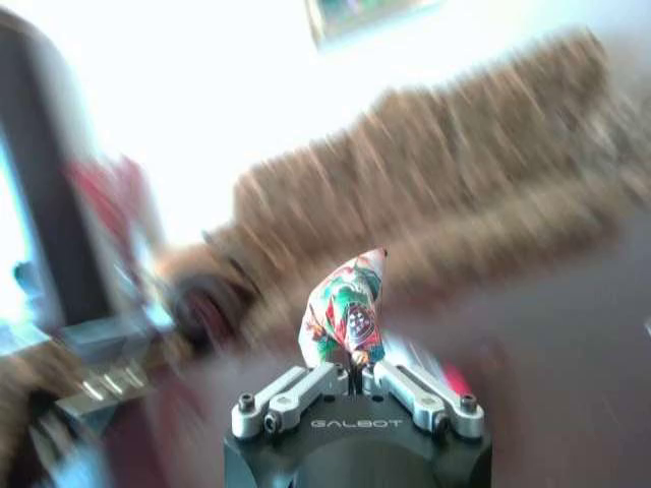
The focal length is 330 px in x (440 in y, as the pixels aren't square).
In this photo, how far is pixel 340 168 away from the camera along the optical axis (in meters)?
1.132

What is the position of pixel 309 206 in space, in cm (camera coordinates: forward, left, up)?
(114.3, 6.9, 11.0)

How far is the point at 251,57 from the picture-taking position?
1.239 meters

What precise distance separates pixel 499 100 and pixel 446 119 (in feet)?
0.551

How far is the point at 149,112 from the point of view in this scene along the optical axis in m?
1.318

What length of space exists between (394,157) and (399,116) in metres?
0.101

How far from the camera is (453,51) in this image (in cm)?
115.6

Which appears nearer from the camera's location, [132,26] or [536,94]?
[536,94]

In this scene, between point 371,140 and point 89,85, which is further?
point 89,85

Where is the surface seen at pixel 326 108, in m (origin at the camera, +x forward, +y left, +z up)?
(1.241, 0.014, 0.397)

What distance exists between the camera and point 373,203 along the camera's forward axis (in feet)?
3.634

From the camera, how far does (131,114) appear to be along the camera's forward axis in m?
1.327

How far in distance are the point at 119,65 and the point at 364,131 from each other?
99.8 centimetres

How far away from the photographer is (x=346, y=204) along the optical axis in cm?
112.7

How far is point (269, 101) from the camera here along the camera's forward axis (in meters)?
1.258

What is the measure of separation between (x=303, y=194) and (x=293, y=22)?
487 mm

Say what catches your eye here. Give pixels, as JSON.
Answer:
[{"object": "colourful snack bag", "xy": [346, 316]}]
